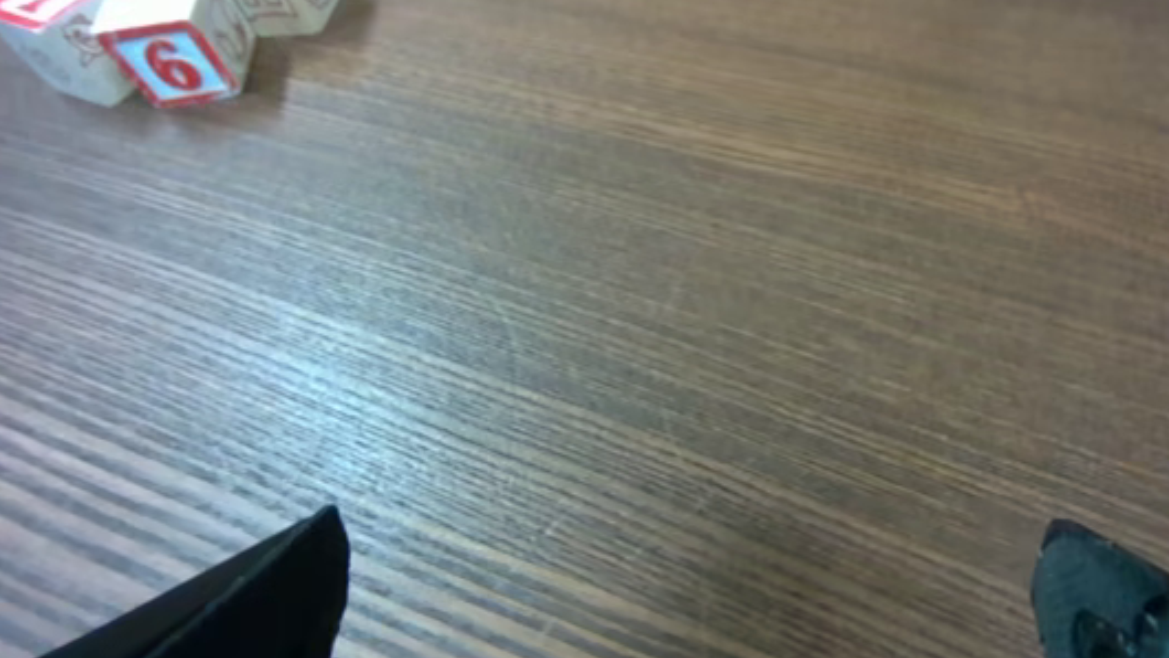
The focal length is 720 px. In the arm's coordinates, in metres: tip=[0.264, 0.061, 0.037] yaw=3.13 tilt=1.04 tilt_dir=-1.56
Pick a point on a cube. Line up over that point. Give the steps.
Cube: at (173, 29)
Going straight down, the gripper lands at: (702, 624)
Gap right in the picture ≈ -0.157 m
Gap up in the picture ≈ 0.159 m
Picture right, in the arm's axes = (cos(yaw), sin(yaw)) = (cos(3.13), sin(3.13)) = (-1.000, 0.012)
Picture up, in the arm's axes = (-sin(yaw), cos(yaw)) = (-0.012, -1.000)
Move = gap right · picture right + gap up · picture up = -0.157 · (-1.000, 0.012) + 0.159 · (-0.012, -1.000) = (0.155, -0.161) m
Goal = tip + move = (0.264, 0.061) + (0.155, -0.161) = (0.419, -0.100) m
Distance to move = √(0.155² + (-0.161)²) = 0.223 m
Lined up to begin with (within 0.02 m)? 0.223 ≥ 0.02, so no
